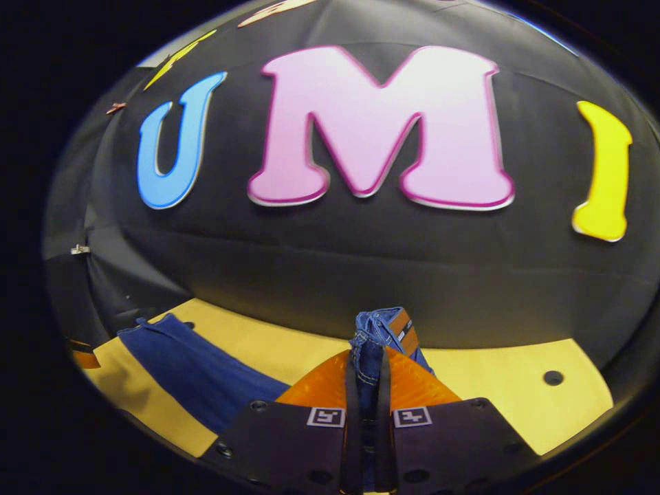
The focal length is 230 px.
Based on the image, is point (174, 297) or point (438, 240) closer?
point (438, 240)

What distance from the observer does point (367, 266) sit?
0.32 metres

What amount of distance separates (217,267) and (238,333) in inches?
7.83

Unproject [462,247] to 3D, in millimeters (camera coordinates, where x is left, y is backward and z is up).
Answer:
(-180, -261, 1)

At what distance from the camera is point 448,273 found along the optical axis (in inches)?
11.23

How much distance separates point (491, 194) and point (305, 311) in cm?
38.6

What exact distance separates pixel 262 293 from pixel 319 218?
0.755 feet

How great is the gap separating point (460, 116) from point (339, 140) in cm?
15.7

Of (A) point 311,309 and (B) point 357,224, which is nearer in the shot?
(B) point 357,224

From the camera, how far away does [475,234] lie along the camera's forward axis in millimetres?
248

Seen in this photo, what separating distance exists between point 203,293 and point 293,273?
0.33 m

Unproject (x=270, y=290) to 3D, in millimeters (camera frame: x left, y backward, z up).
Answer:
(115, -404, -92)

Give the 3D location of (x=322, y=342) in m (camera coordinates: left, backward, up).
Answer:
(0.022, -0.450, -0.238)

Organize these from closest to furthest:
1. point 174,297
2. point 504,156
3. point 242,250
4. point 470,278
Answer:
point 504,156 → point 470,278 → point 242,250 → point 174,297

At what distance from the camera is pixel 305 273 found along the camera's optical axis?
35.3cm

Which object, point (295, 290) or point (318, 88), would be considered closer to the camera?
point (318, 88)

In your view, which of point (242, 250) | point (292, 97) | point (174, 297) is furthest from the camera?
point (174, 297)

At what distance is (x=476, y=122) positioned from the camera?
0.18 metres

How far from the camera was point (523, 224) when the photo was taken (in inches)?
8.58

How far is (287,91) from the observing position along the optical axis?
0.23 meters

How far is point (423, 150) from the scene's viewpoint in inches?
8.76

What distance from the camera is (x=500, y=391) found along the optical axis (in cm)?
21.6

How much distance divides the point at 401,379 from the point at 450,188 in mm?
244
